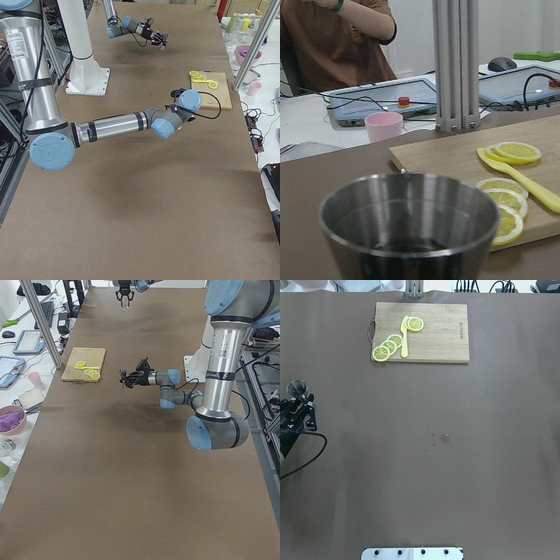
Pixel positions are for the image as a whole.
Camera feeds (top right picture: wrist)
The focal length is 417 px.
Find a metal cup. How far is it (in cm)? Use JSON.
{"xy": [409, 266], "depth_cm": 13.0}
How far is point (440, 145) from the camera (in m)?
0.583
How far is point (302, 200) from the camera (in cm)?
51.4
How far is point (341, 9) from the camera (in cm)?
133.5
